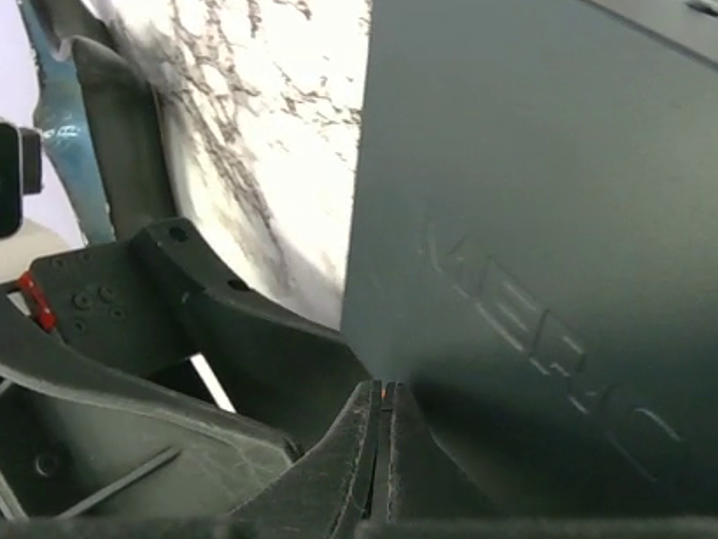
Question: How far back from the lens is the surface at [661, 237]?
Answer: Somewhere near 3.1 inches.

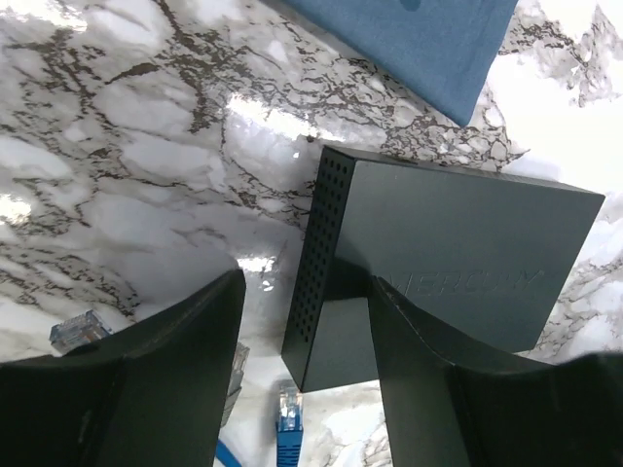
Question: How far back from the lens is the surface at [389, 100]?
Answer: Somewhere near 6.0 inches.

